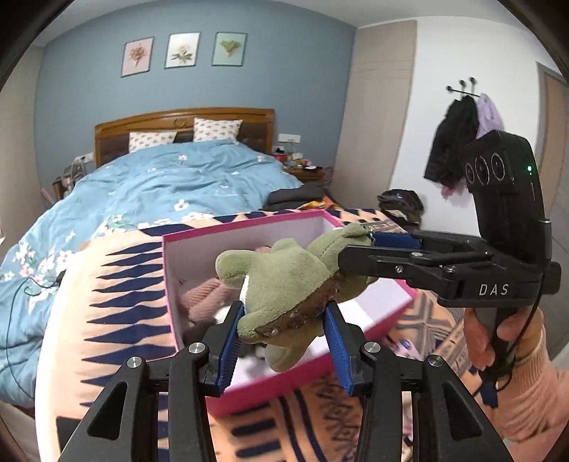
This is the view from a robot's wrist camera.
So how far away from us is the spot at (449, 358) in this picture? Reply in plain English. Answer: About 280 millimetres.
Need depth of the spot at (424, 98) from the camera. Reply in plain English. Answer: About 1197 millimetres from the camera.
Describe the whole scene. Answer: A black gripper holds a green plush toy above an open pink and white box on a patterned cloth. A hand grips the device's handle on the right. Behind it are a bed with blue bedding, three framed pictures on a blue-grey wall, and clothes hanging from hooks.
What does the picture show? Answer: A hand-held black gripper is holding a soft green toy over an open box in a bedroom.
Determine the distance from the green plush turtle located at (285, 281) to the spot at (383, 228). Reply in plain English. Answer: Best guess: 601 millimetres.
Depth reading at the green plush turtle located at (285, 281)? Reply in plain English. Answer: I'd estimate 116 millimetres.
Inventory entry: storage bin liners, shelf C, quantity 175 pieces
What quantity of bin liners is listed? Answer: The entry lists 175 pieces.
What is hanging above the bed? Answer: Three framed pictures
